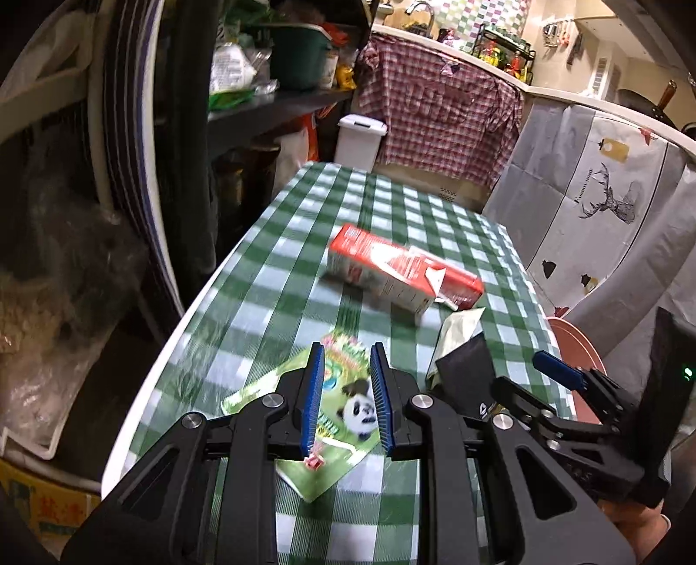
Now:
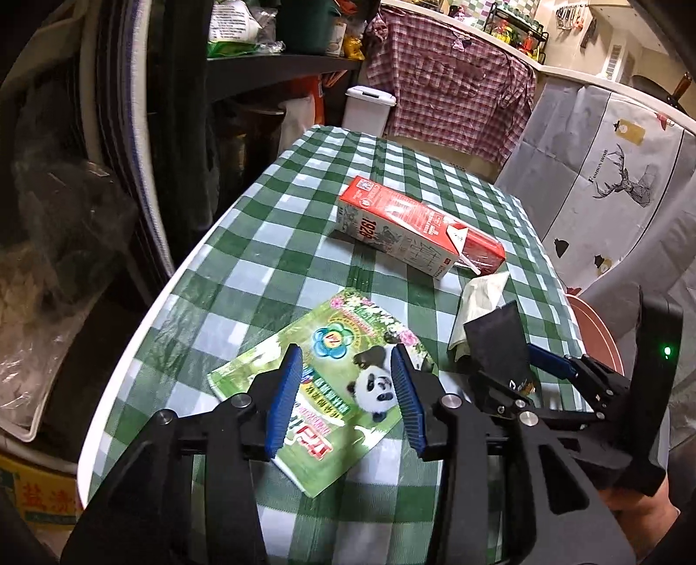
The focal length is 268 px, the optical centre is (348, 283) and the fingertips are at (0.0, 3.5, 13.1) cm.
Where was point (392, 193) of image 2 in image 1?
[377, 239]
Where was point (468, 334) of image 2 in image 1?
[440, 368]
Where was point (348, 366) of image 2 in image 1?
[337, 395]
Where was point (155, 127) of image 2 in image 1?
[162, 174]
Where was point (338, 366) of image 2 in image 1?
[329, 395]
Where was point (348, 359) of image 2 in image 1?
[337, 389]
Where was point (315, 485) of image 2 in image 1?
[311, 492]
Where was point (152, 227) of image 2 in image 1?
[163, 269]
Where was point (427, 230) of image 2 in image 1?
[407, 274]
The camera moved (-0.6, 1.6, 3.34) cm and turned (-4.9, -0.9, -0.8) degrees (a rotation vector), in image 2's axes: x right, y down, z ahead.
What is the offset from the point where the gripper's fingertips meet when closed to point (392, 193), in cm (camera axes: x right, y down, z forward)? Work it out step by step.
In image 1: (377, 239)
Lens distortion: too large to triangulate
Depth by eye ≈ 23.7 cm
Right of the camera ≈ 4.0 cm
Down from the camera ≈ -8.3 cm
From the fingertips = (right, down, depth) − fingertips = (4.0, -8.3, 23.7) − (0.0, 3.5, 13.1) = (4.0, -11.8, 10.6) cm
Between the fingers? no
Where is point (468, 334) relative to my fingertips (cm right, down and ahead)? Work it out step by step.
In image 1: (440, 368)
Lens distortion: too large to triangulate
Depth by eye ≈ 16.7 cm
Right of the camera ≈ 8.1 cm
Down from the camera ≈ 3.5 cm
From the fingertips = (right, down, depth) − fingertips = (8.1, 3.5, 16.7) − (0.0, 3.5, 13.1) = (8.1, 0.0, 3.6) cm
Between the fingers? no
